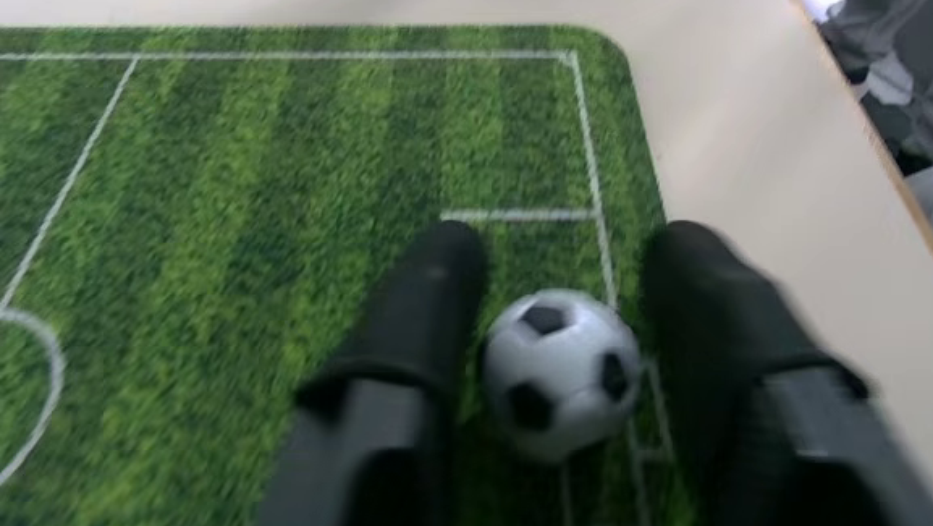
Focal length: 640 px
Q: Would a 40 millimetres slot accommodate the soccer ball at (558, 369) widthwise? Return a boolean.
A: true
